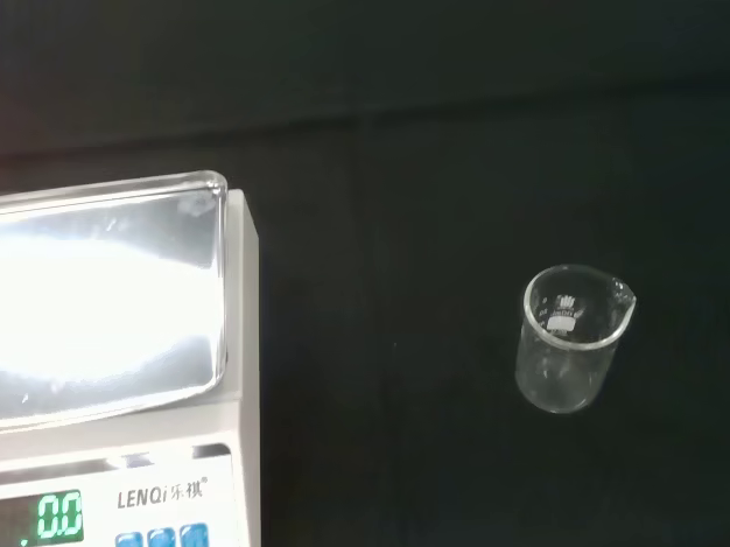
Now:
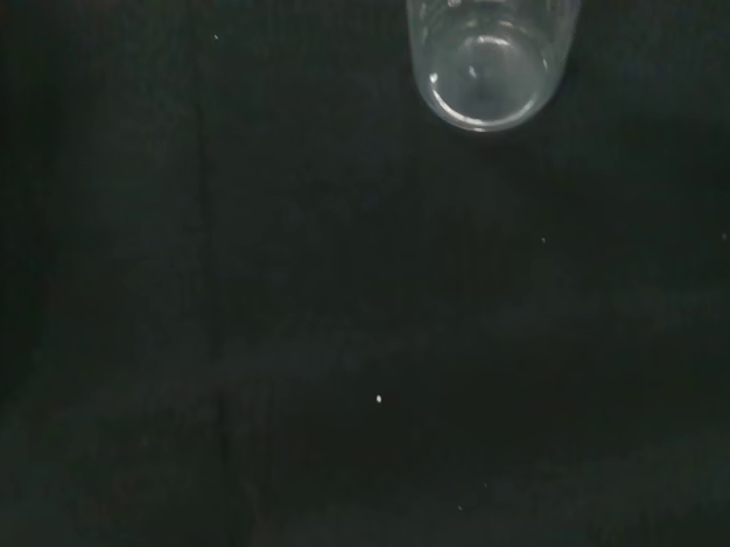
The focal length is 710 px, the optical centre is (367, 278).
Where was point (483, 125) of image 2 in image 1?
[556, 409]
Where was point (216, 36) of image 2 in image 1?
[395, 344]
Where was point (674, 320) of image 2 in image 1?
[674, 532]
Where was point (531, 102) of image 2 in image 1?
[584, 399]
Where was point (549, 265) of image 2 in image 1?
[600, 495]
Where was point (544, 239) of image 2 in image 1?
[596, 479]
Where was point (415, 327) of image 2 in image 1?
[523, 527]
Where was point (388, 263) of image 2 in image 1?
[505, 487]
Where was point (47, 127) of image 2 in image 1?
[296, 391]
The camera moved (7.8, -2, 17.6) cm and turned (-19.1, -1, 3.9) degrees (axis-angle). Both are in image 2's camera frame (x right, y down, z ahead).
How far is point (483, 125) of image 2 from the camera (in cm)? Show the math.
Match in image 1: (556, 409)
Lens distortion: small
Without the rotation = (556, 409) rotated by (19.1, 1, -3.9) degrees = (569, 157)
Disparity in x = 569 - 483 = 86 px
Pixels from centre = 569 - 367 = 202 px
Depth = (focal length × move right - pixels from centre × move ahead) / disparity = (710 × 7.8 - 202 × 17.6) / 86 = (5538 - 3555.2) / 86 = 1982.8 / 86 = 23.1 cm
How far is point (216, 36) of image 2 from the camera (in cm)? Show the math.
Match in image 1: (395, 344)
Lens distortion: small
Without the rotation = (395, 344) rotated by (19.1, 1, -3.9) degrees = (405, 101)
Disparity in x = 405 - 216 = 189 px
Pixels from centre = 405 - 367 = 38 px
Depth = (focal length × move right - pixels from centre × move ahead) / disparity = (710 × 7.8 - 38 × 17.6) / 189 = (5538 - 668.8) / 189 = 4869.2 / 189 = 25.8 cm
